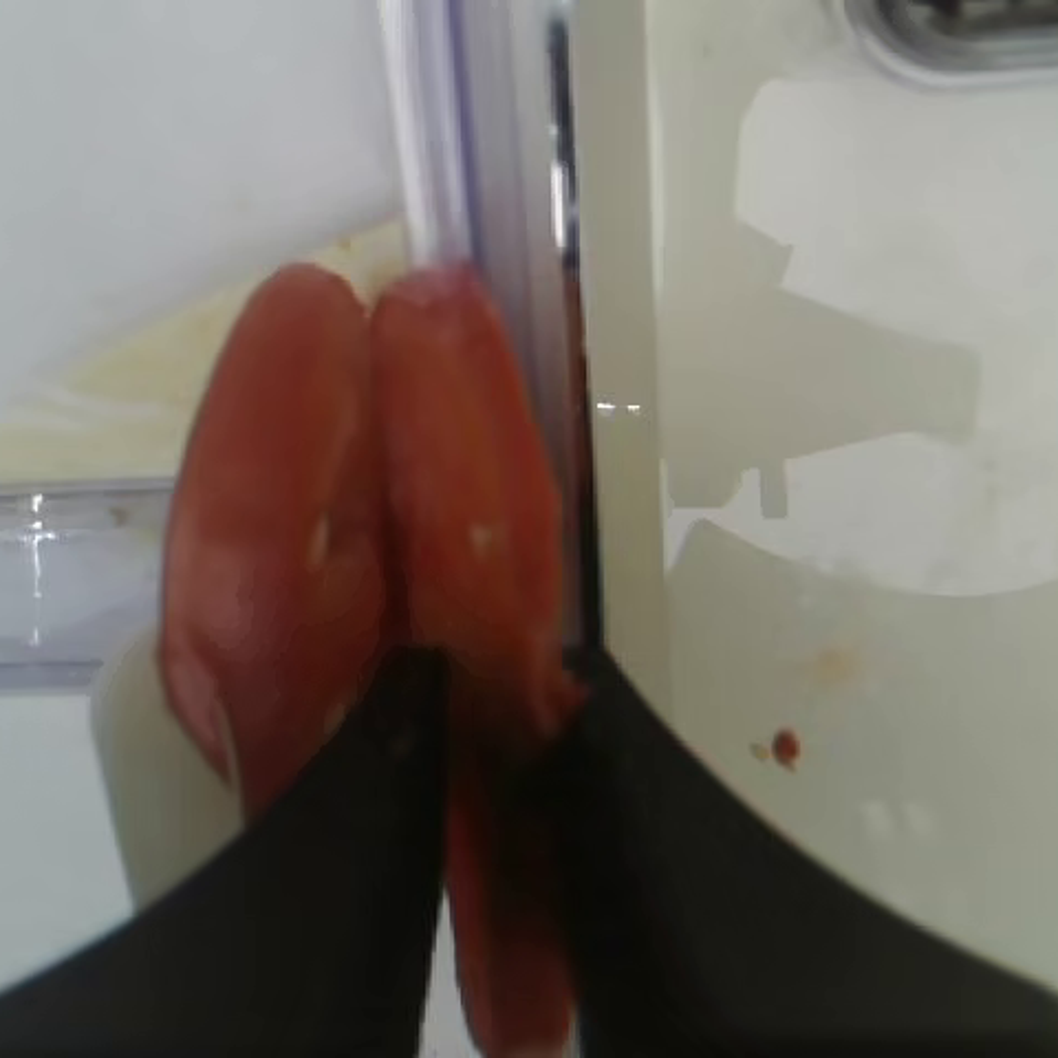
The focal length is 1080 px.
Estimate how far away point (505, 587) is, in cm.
10.6
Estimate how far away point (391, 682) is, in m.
0.106
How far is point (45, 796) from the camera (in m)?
0.186
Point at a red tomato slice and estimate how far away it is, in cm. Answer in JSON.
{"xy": [274, 560], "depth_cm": 10.4}
